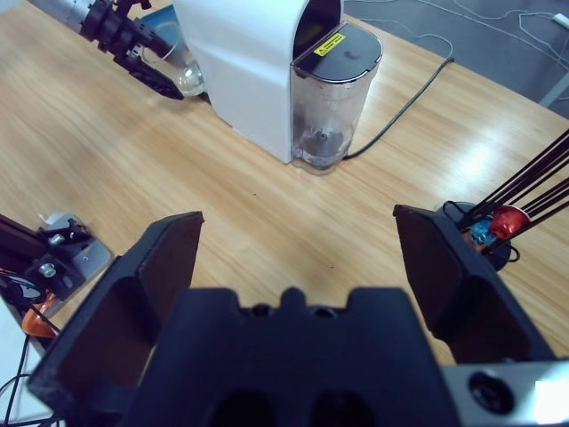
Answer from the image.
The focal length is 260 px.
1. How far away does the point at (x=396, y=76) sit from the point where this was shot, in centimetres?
Approximately 51.9 centimetres.
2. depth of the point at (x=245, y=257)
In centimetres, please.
Approximately 36.2 centimetres.
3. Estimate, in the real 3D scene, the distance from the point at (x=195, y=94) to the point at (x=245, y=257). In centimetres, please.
Approximately 30.9 centimetres.
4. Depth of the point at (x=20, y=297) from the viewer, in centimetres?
Approximately 30.3 centimetres.
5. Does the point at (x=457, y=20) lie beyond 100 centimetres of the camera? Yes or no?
Yes.
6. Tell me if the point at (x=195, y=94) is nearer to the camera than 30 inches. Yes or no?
Yes.
